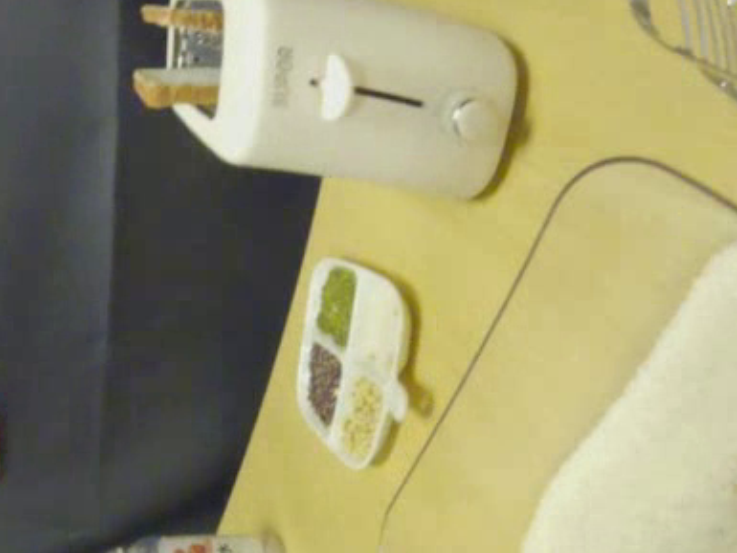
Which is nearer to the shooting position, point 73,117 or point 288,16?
point 288,16

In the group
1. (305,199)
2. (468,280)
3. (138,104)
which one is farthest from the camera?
(305,199)

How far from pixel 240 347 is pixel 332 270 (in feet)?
0.813

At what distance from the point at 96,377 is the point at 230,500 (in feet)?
0.918

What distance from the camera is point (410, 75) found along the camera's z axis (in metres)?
0.309

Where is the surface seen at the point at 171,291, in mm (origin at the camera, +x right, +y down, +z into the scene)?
(-229, 20, 692)

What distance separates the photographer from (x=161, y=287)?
0.688m

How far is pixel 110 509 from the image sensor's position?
0.731 m

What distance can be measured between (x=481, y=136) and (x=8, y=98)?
0.477 metres

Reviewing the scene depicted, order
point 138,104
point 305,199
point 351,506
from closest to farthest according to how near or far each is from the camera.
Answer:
1. point 351,506
2. point 138,104
3. point 305,199

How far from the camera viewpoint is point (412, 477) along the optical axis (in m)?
0.439

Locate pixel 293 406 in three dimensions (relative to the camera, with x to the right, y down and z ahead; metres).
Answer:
(-0.081, 0.159, 0.654)

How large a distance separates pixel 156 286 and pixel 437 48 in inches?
19.69

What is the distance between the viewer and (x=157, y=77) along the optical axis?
1.135 ft

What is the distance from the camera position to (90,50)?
1.813ft

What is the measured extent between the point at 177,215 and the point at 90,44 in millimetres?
233

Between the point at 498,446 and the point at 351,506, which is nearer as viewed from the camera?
the point at 498,446

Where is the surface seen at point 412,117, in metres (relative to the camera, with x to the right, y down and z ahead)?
(0.032, -0.094, 0.321)

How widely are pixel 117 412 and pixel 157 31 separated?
1.737ft

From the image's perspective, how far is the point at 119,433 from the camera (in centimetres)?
72.2

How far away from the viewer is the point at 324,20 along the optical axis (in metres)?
0.284

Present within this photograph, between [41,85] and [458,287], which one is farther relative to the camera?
[41,85]

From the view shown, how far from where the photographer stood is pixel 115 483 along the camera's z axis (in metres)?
0.729
